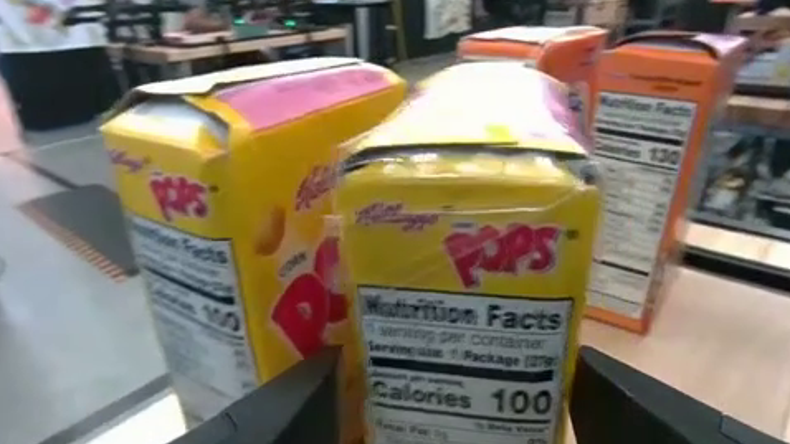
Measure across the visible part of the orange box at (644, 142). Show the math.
Real size ≈ 12.4 cm
Edge pixels: (588, 316), (680, 33)
Size in pixels = √((680 - 588)² + (316 - 33)²) = 298 px
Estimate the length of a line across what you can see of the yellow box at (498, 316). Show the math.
Real size ≈ 3.7 cm
Edge pixels: (357, 316), (580, 316)
Size in pixels = 580 - 357 = 223 px
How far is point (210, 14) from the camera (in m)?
3.186
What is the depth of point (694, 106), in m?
0.193
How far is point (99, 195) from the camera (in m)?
3.320
